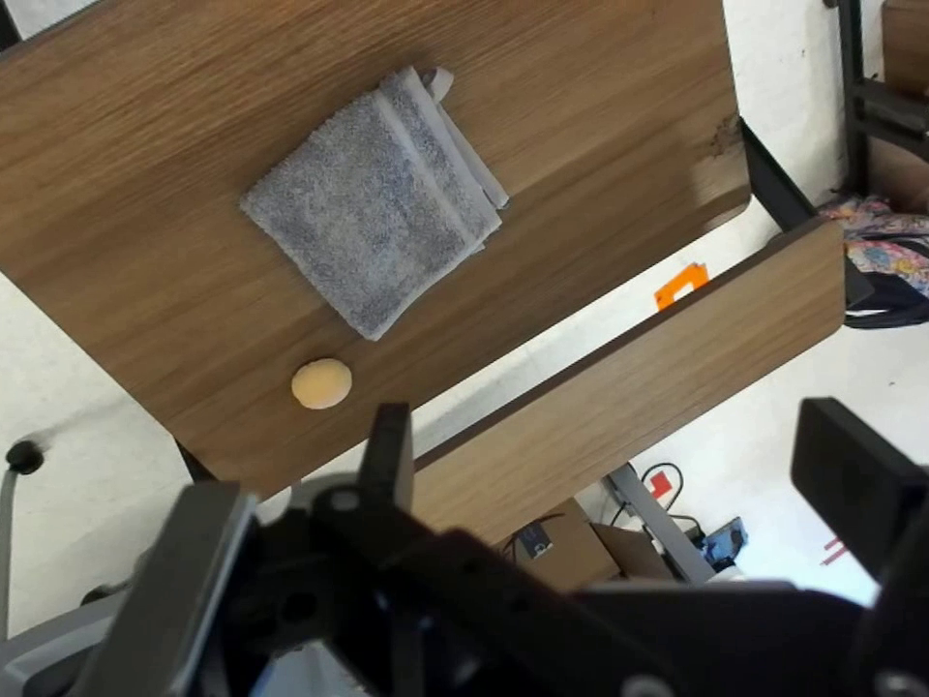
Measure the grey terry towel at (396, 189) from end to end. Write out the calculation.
Real span ≈ 17.5 cm
Edge pixels: (303, 273), (460, 133)
Span in the image = √((460 − 303)² + (273 − 133)²) = 210 px
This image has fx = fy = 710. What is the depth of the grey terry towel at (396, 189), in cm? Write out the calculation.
Distance from the camera = focal length × real span ÷ span in the image = 710 × 17.5 ÷ 210 = 59.2 cm
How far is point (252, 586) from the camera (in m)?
0.104
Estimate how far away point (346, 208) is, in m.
0.585
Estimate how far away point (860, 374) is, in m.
2.227
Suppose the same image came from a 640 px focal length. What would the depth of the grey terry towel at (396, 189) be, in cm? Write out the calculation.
Distance from the camera = focal length × real span ÷ span in the image = 640 × 17.5 ÷ 210 = 53.3 cm
